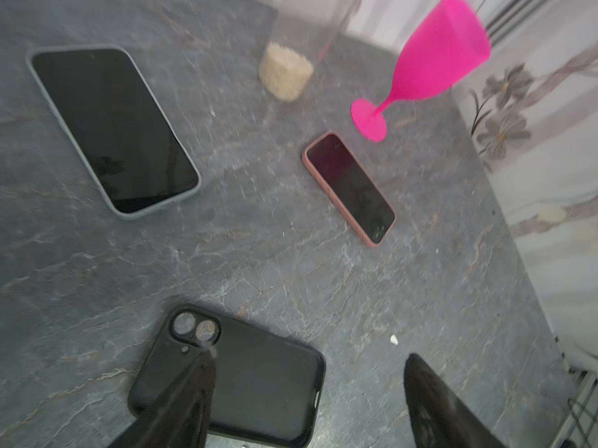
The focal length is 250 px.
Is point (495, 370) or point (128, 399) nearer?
point (128, 399)

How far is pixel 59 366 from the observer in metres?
0.17

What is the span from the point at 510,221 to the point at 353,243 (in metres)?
0.54

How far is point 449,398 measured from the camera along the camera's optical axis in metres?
0.07

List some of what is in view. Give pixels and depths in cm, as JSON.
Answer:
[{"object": "black phone case", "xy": [253, 387], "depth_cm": 21.8}]

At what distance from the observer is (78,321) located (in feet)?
0.60

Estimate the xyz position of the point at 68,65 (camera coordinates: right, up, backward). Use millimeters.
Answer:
(-194, 125, -219)

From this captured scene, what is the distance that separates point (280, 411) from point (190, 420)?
0.17 metres

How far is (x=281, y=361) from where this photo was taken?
235 mm

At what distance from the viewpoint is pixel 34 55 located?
211mm

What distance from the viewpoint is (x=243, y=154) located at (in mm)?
282

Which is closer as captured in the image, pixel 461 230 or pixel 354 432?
pixel 354 432

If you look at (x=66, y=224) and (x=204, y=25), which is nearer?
(x=66, y=224)

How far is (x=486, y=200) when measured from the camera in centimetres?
51.3

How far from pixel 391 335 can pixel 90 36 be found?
0.43 meters

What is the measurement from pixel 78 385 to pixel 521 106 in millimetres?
848

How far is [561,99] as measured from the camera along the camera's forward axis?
498 millimetres

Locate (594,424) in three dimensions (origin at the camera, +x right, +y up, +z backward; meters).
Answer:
(0.549, -0.349, -0.440)
